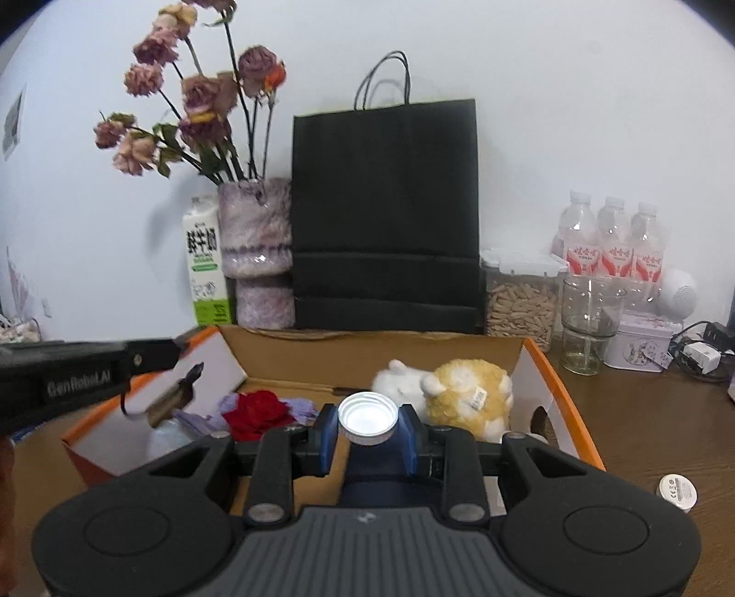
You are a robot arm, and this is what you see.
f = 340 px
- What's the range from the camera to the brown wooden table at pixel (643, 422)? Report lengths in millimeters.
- It's about 263 millimeters away.
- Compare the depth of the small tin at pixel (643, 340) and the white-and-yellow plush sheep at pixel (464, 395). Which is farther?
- The small tin is more distant.
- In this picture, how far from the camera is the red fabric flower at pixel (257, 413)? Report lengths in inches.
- About 10.5 inches.
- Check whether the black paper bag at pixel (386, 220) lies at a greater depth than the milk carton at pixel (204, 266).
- No
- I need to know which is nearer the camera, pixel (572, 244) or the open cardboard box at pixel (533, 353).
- That's the open cardboard box at pixel (533, 353).
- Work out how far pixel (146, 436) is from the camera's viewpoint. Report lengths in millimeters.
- About 228 millimeters.
